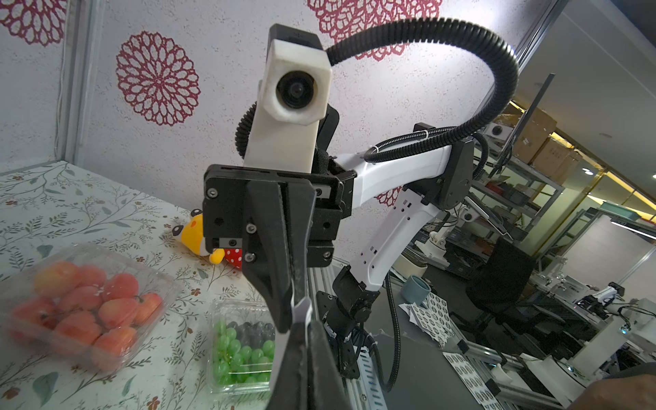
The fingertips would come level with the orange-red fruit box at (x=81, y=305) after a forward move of 13.9 centimetres.
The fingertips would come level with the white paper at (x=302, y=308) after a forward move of 0.8 centimetres.
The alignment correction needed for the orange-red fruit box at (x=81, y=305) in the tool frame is 28.8 centimetres left and 15.0 centimetres down.
